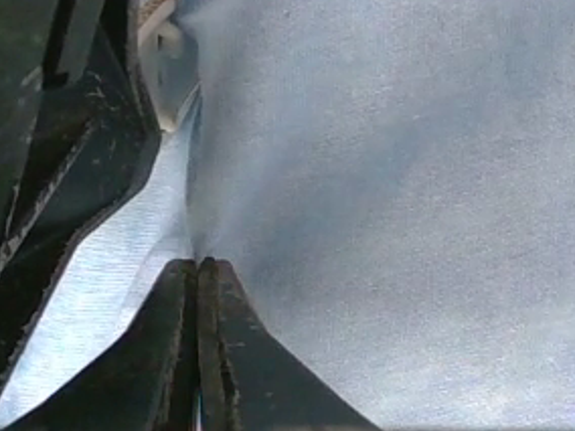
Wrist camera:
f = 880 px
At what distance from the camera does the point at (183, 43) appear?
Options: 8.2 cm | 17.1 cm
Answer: 17.1 cm
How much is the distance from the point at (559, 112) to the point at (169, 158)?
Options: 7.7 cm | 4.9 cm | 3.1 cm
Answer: 7.7 cm
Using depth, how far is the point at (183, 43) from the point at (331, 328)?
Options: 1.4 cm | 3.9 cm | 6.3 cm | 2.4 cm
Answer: 6.3 cm
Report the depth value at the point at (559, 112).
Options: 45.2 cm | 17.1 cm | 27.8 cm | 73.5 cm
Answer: 17.1 cm
